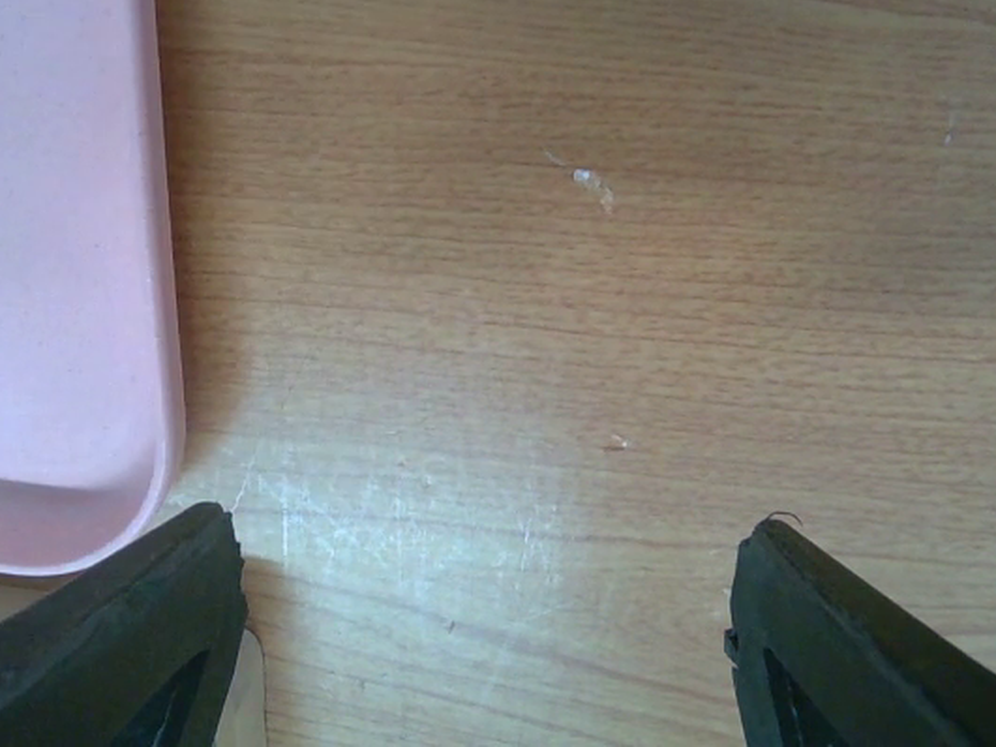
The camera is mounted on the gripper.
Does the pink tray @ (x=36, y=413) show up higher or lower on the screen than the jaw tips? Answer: higher
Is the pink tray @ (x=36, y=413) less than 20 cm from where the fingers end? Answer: yes
